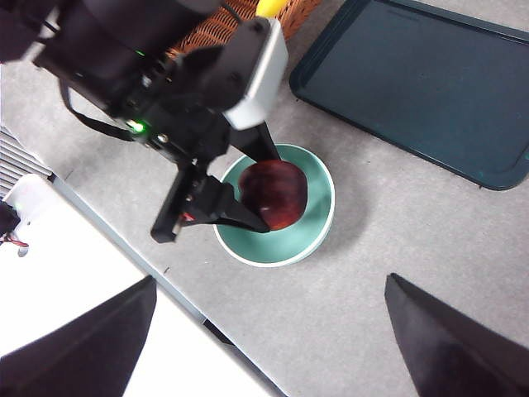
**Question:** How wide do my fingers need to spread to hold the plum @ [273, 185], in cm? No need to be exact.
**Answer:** 6 cm

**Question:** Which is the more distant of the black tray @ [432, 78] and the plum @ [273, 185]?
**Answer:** the black tray

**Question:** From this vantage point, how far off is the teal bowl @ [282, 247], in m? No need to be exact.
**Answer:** 0.35 m

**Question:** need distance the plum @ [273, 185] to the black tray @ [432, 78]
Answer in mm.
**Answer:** 228 mm

